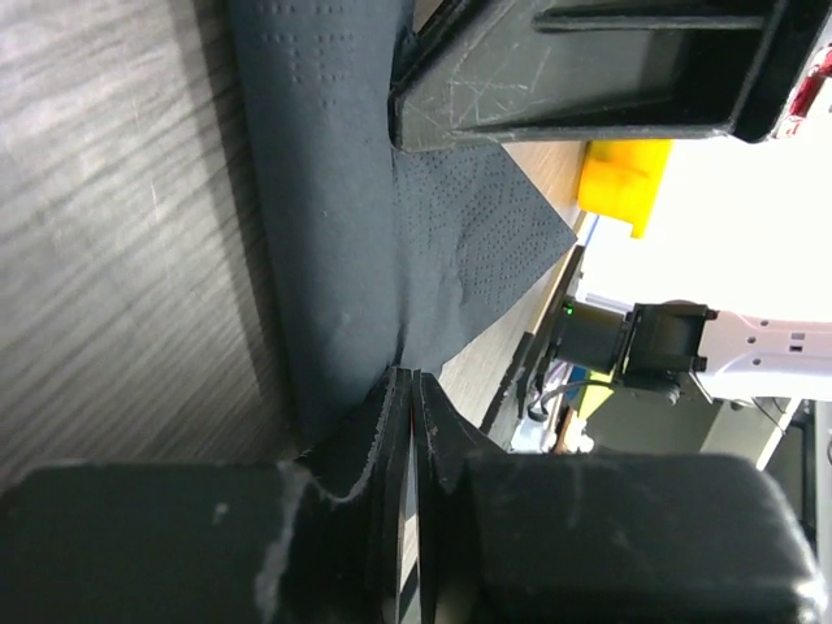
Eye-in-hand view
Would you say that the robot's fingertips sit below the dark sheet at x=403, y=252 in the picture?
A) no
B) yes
B
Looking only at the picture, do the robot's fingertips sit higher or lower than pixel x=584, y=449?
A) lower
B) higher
B
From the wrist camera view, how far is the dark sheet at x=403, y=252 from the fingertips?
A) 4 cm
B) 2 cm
A
